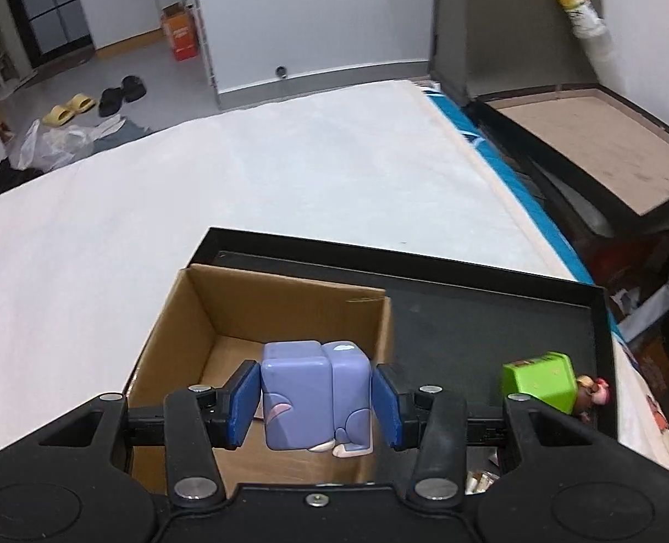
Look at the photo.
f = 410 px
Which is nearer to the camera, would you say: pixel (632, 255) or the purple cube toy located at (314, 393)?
The purple cube toy located at (314, 393).

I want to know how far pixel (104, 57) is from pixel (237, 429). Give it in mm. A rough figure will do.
2800mm.

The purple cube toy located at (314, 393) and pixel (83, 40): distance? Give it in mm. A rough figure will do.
3298mm.

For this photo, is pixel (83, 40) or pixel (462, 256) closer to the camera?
Pixel (462, 256).

